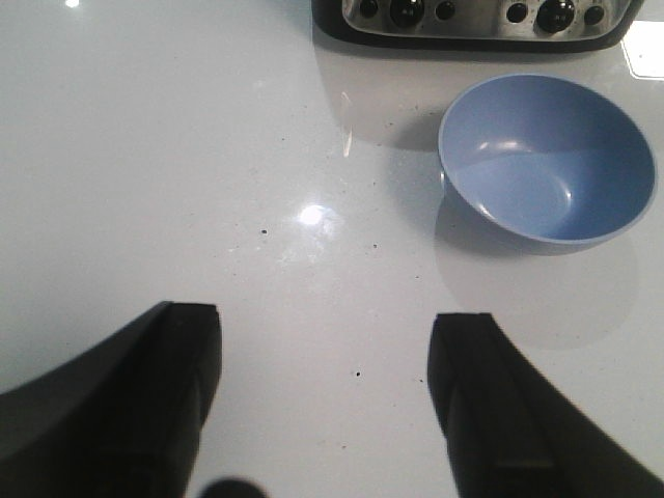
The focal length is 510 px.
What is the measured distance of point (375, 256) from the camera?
1.145 ft

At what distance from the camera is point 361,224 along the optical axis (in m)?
0.362

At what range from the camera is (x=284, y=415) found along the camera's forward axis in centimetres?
29.8

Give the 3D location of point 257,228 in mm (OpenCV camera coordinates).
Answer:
(-53, 2, 361)

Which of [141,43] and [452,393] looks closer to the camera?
[452,393]

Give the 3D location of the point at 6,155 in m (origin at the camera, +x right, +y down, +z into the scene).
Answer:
(-0.251, -0.055, 0.395)

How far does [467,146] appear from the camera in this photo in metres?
0.379

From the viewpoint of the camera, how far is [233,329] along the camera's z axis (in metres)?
0.324

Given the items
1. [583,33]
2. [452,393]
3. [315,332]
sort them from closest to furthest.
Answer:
[452,393], [315,332], [583,33]

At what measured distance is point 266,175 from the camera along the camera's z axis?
38.4 centimetres

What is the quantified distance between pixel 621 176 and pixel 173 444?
0.343m

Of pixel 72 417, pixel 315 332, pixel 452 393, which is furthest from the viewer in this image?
pixel 315 332

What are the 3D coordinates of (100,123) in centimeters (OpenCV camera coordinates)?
(-18.7, -8.2, 41.1)

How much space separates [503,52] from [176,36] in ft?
0.956

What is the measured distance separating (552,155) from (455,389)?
33.3 cm

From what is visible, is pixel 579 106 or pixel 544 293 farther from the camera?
pixel 579 106

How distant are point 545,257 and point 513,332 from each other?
6.2 cm

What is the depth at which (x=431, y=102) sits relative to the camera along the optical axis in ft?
1.382

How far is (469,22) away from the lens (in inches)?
16.13

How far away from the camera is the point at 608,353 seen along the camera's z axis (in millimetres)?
315

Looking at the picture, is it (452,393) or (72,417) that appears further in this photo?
(452,393)

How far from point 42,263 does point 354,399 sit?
22.9 cm

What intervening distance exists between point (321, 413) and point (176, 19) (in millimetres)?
375
